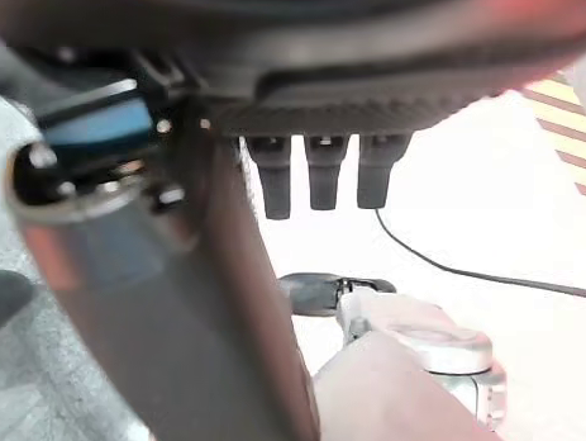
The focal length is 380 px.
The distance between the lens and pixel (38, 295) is 747 millimeters.
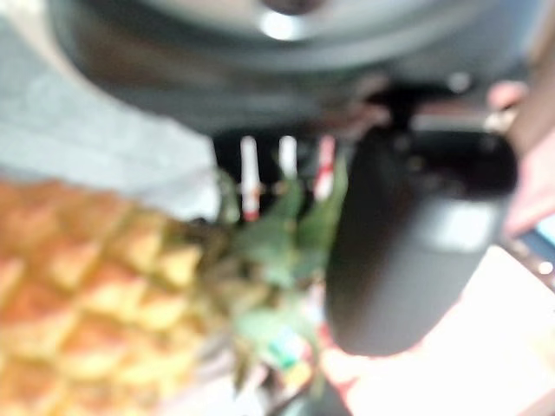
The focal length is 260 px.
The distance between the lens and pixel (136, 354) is 73 millimeters.
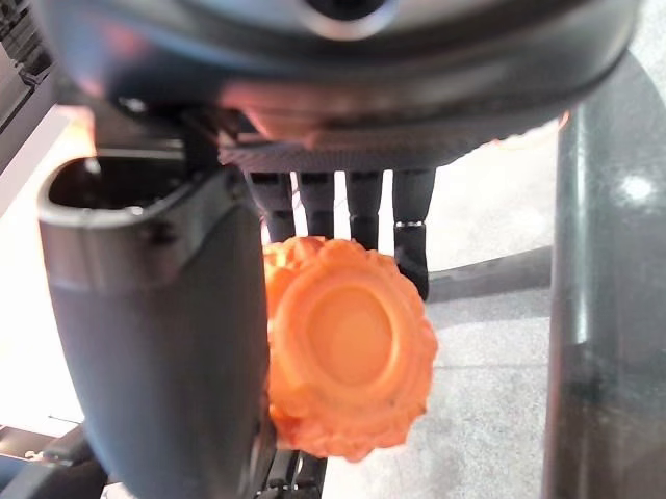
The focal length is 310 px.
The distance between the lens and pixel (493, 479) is 488 millimeters.
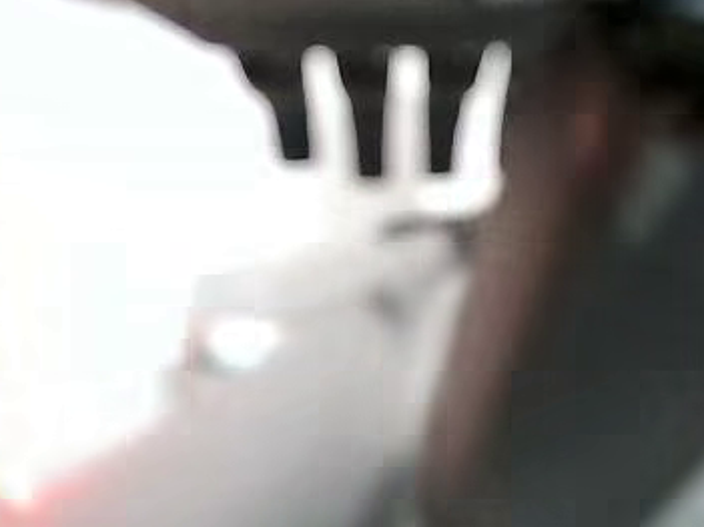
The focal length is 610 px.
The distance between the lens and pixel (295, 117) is 152 millimeters.
